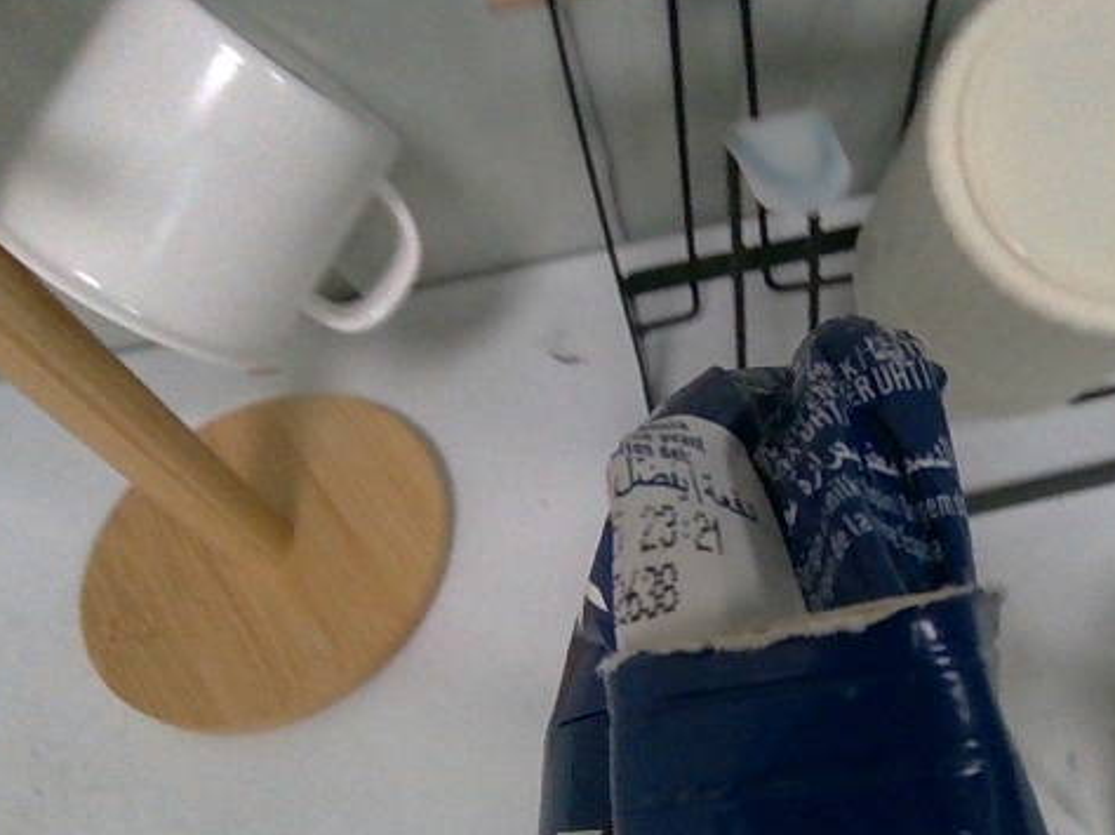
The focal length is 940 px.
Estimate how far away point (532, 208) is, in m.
0.35
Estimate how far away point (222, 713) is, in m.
0.29
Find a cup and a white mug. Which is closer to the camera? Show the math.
Cup: pixel (184, 186), depth ≈ 20.1 cm
White mug: pixel (1109, 172), depth ≈ 17.0 cm
Compare the depths: 17.0 < 20.1
Closer: white mug
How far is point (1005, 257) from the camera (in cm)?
17.0
